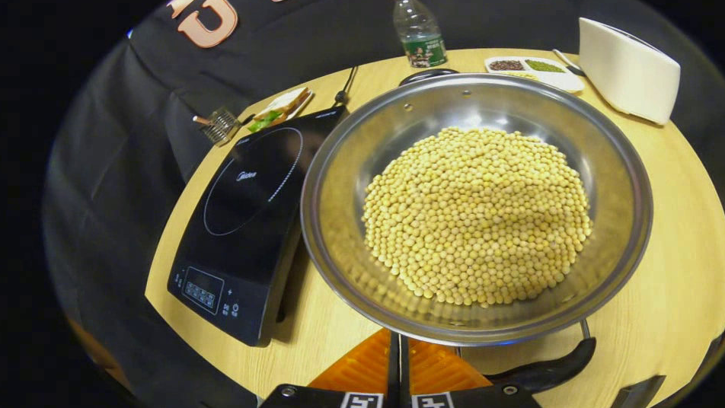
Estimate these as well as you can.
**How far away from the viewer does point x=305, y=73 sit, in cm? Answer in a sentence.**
From the lens, point x=305, y=73 is about 69.3 cm away.

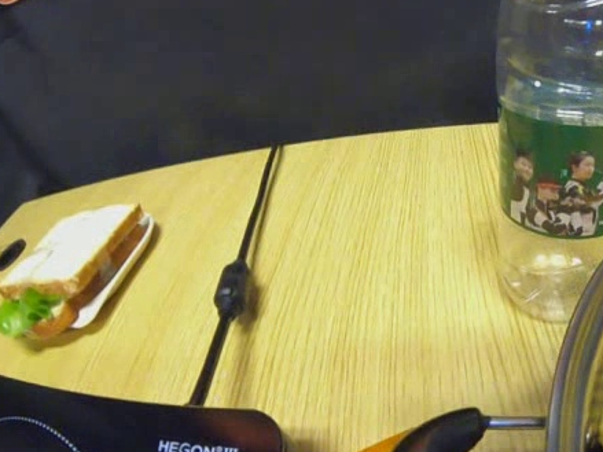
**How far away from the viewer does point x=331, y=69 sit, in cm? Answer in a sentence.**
From the lens, point x=331, y=69 is about 42.3 cm away.

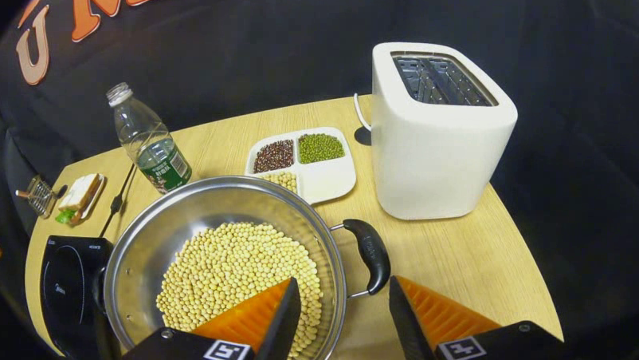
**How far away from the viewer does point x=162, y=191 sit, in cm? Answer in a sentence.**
From the lens, point x=162, y=191 is about 29.8 cm away.

